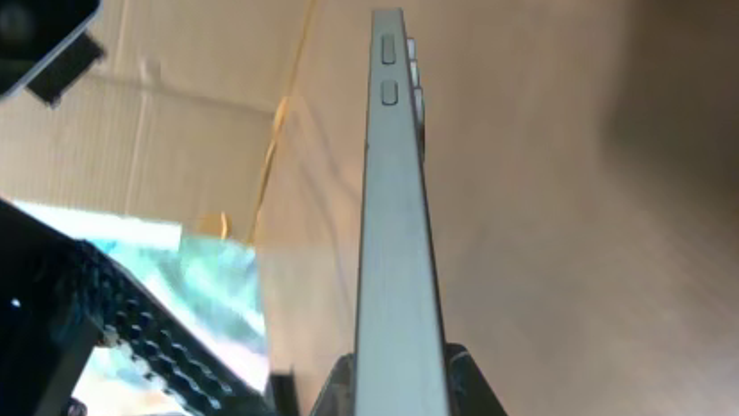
Question: the depth at point (604, 27) in mm?
Answer: 208 mm

Question: how much further back is point (498, 324) compared to point (122, 329)
Give it in mm.
Answer: 104 mm

Question: Which is at a greater distance from the camera, point (152, 220) or point (52, 377)?
Answer: point (152, 220)

Question: I'm checking: point (711, 241) further than 100 mm from the camera? Write 1 for yes and 0 for no.
Answer: 1

Question: In this picture, how far from the camera is point (124, 227) in mm?
Answer: 850 mm

Question: If you measured straight from point (152, 220) to point (124, 227) with a ruler, what would you get in mm?
Answer: 41 mm

